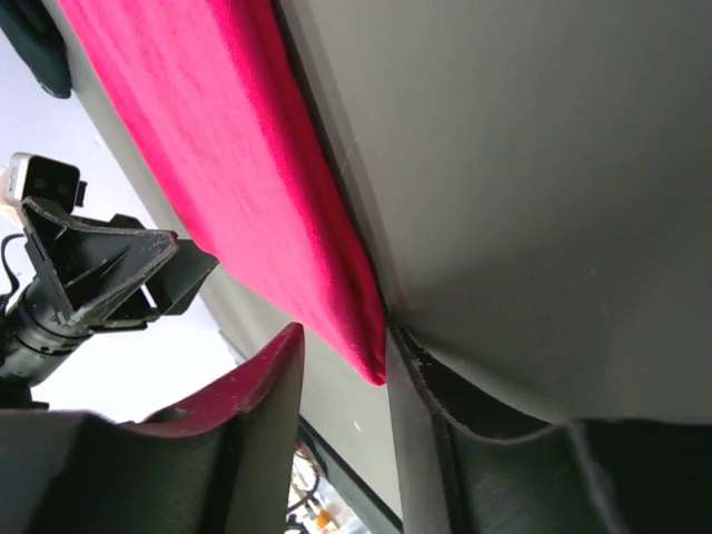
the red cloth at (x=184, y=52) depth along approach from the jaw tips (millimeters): 51
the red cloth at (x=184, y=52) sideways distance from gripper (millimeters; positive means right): -47
